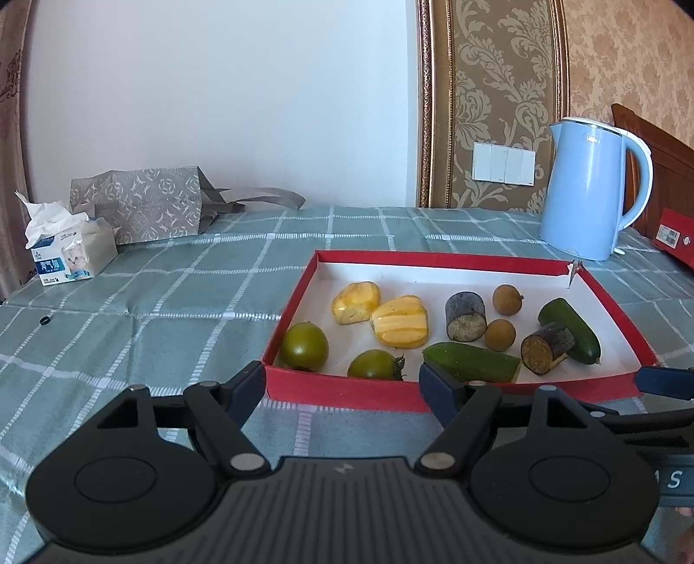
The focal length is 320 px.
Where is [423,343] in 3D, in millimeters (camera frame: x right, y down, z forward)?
(66, 45, 257)

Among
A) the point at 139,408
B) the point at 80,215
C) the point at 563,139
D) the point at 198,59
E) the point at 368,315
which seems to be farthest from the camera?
the point at 198,59

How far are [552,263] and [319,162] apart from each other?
58.5 cm

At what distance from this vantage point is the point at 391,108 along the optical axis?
68.1cm

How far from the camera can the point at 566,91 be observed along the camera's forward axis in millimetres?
556

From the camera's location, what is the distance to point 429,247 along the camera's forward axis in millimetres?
448

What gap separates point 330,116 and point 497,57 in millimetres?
429

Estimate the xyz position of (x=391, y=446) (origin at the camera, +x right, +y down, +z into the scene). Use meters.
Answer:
(0.029, 0.095, 0.178)

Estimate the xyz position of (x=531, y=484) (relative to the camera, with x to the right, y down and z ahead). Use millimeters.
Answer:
(37, 38, 47)

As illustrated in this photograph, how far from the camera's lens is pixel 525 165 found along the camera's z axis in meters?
0.655

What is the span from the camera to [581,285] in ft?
0.997

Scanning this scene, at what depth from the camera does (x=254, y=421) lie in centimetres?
19.5

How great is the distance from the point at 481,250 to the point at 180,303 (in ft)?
1.307

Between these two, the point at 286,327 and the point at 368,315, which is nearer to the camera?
the point at 286,327

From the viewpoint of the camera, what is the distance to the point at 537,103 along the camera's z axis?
0.584 metres

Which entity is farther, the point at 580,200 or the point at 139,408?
the point at 580,200

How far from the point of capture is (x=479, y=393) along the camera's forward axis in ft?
0.299

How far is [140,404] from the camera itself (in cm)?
7.6

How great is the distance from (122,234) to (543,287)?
63.9 cm

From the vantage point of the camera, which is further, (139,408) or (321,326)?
(321,326)

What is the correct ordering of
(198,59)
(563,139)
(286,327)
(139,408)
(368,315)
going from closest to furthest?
(139,408), (286,327), (368,315), (563,139), (198,59)

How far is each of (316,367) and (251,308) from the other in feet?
0.396

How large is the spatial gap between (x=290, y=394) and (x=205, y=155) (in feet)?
2.387
